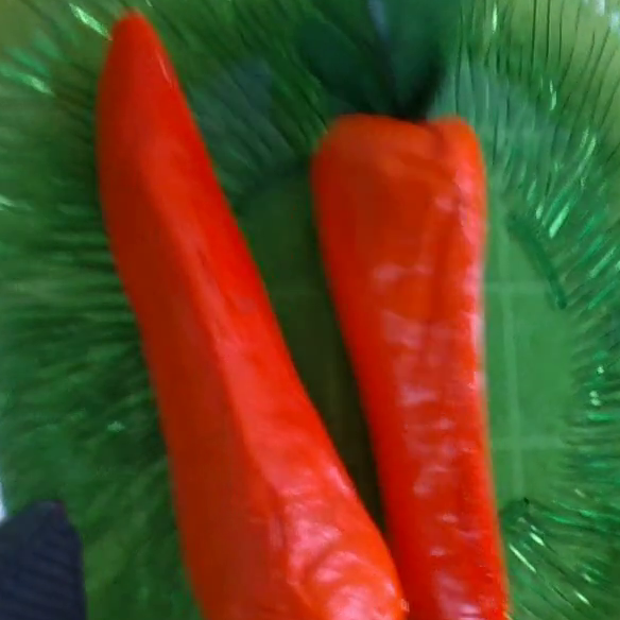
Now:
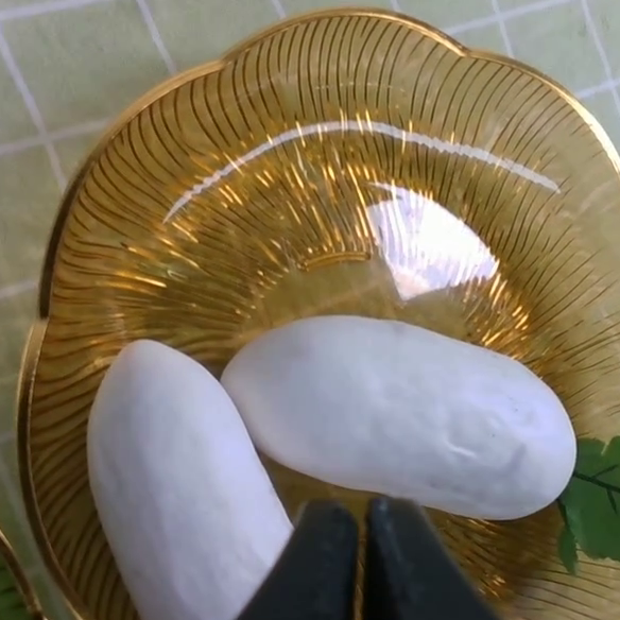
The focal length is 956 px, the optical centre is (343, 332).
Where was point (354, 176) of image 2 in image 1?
out of view
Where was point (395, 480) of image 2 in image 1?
out of view
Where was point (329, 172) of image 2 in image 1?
out of view
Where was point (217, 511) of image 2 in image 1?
out of view
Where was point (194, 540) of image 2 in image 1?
out of view
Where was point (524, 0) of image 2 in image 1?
out of view
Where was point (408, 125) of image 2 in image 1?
out of view
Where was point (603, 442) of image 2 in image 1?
out of view
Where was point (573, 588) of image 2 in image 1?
out of view
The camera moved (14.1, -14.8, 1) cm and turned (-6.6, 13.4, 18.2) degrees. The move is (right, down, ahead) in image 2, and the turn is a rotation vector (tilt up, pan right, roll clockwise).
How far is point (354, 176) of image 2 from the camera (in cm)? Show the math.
Match in image 1: out of view, so can't triangulate
Depth ≈ 33.7 cm
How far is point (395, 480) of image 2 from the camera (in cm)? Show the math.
Match in image 1: out of view, so can't triangulate
Depth ≈ 29.7 cm
